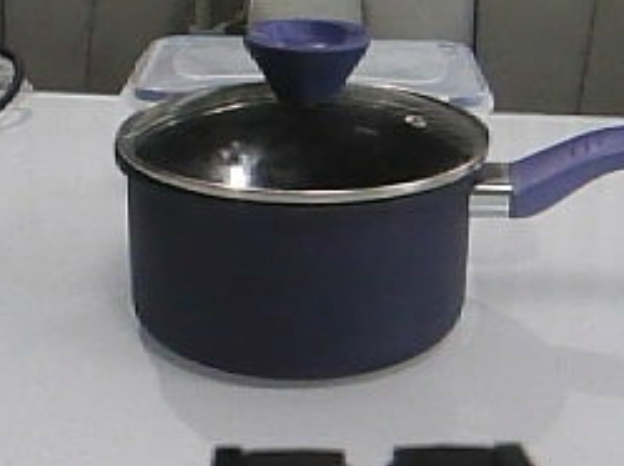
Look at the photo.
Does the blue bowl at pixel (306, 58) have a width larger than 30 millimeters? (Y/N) Y
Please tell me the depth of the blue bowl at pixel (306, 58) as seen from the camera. about 0.545 meters
